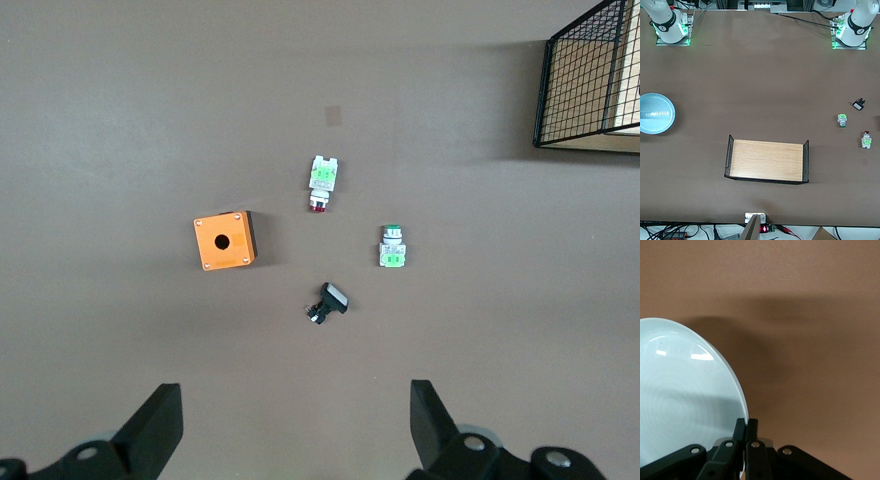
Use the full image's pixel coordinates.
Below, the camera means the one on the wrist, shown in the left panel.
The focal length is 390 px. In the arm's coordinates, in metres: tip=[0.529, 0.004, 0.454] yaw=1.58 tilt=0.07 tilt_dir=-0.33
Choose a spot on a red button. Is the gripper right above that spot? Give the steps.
Red button: pixel (322, 180)
Going straight down, the gripper lands at: (323, 238)
Offset right in the picture: about 0.001 m
Offset up in the picture: about 0.090 m
Picture right, in the arm's axes = (cos(yaw), sin(yaw)) = (cos(1.58), sin(1.58)) = (-0.009, 1.000)
Picture up, in the arm's axes = (-sin(yaw), cos(yaw)) = (-1.000, -0.009)
Move = offset right * picture right + offset up * picture up = 0.001 * (-0.009, 1.000) + 0.090 * (-1.000, -0.009) = (-0.090, 0.000) m
Target = tip + move = (0.529, 0.004) + (-0.090, 0.000) = (0.439, 0.004) m
Length of the move = sqrt((-0.090)^2 + 0.000^2) = 0.090 m
Lined up (within 0.02 m)? 0.090 >= 0.02, so no
